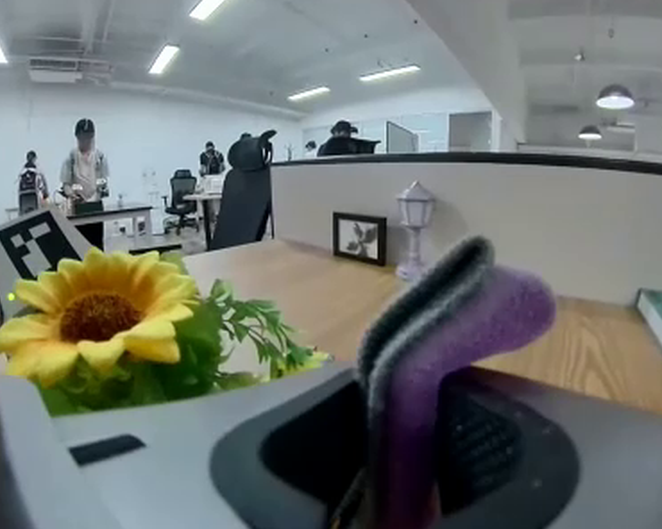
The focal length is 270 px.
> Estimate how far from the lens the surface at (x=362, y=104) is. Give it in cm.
501.9 cm
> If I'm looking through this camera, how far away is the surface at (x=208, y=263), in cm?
66.2 cm
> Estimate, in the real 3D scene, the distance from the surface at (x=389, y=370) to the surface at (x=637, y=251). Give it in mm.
514 mm
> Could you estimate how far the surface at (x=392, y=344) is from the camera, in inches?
3.1 in
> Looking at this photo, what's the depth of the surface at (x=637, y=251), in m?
0.264 m
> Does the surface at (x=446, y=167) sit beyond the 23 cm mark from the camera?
yes
